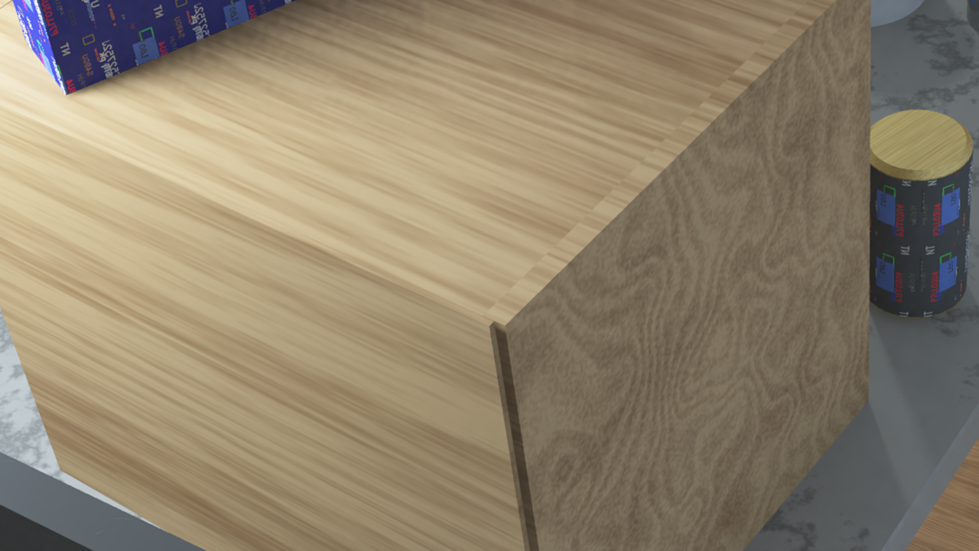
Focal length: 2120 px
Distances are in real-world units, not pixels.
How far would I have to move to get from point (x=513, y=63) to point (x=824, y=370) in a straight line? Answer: approx. 1ft
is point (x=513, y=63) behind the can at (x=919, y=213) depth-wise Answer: nope
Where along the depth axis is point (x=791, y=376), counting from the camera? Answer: approx. 4ft
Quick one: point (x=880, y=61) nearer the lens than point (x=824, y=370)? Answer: nope
